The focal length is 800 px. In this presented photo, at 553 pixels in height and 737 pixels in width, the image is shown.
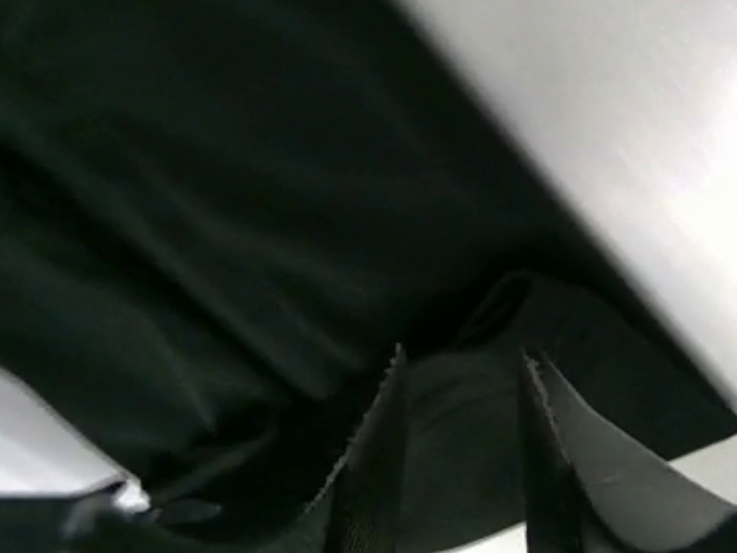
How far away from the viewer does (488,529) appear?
0.26m

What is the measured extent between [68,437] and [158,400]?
8.6cm

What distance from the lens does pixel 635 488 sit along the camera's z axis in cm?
8.1

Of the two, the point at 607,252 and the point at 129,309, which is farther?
the point at 129,309

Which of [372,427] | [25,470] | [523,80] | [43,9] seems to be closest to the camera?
[372,427]

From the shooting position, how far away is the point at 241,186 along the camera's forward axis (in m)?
0.21

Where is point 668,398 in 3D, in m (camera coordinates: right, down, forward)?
(0.080, 0.033, 0.204)

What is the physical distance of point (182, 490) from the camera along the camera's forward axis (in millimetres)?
303

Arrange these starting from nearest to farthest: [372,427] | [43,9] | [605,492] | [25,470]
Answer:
[605,492] < [372,427] < [43,9] < [25,470]

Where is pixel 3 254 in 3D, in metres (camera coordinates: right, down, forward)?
(-0.113, -0.007, 0.264)

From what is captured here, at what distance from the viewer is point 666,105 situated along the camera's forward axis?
157 mm

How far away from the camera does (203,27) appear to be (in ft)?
0.60

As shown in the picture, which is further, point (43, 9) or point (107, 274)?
point (107, 274)

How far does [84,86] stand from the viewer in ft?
0.67

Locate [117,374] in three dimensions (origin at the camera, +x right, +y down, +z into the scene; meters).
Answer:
(-0.086, 0.034, 0.289)

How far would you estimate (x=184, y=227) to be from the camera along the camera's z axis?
224mm

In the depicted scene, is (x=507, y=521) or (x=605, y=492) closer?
(x=605, y=492)

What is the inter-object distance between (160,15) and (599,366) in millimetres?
135

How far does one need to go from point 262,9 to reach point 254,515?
0.13 meters

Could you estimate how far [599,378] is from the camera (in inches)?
8.06

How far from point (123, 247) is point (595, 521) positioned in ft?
0.64

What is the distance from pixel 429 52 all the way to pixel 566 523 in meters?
0.12
